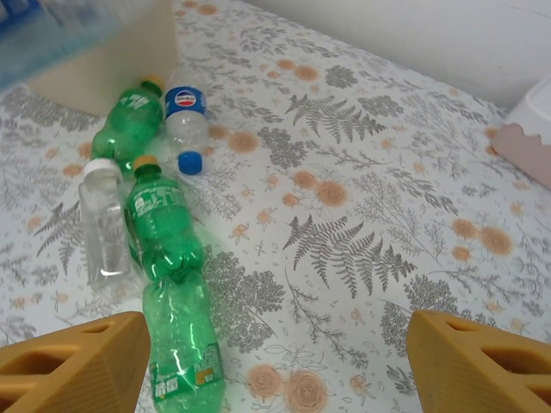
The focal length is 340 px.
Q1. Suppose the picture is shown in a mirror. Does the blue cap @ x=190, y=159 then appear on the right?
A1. Yes.

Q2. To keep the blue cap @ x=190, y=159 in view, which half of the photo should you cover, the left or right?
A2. Right.

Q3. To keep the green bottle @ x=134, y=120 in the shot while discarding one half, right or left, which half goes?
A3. Right.

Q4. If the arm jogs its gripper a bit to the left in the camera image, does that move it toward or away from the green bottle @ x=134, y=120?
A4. Toward.

